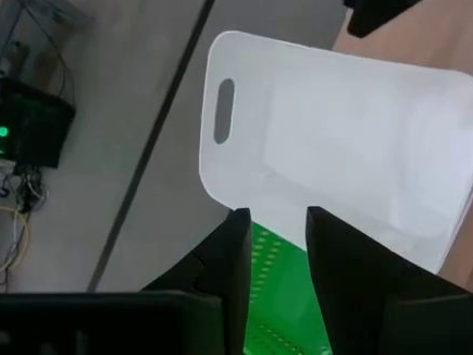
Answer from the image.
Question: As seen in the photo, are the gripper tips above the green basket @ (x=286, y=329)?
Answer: yes

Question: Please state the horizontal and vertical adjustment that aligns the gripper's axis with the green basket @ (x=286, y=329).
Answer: right by 3.3 cm, then down by 23.2 cm

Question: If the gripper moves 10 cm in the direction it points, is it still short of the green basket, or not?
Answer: yes

